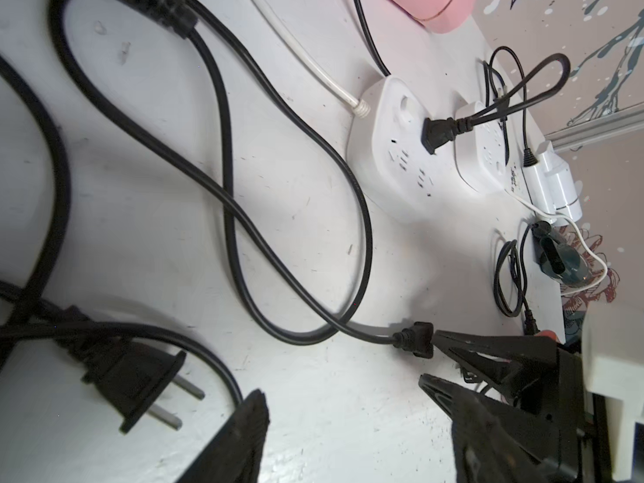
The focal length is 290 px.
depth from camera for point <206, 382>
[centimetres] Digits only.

14.8

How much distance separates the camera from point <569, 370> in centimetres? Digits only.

17.2

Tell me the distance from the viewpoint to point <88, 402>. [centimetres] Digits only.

12.2

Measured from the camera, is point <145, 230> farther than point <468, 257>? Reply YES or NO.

NO.

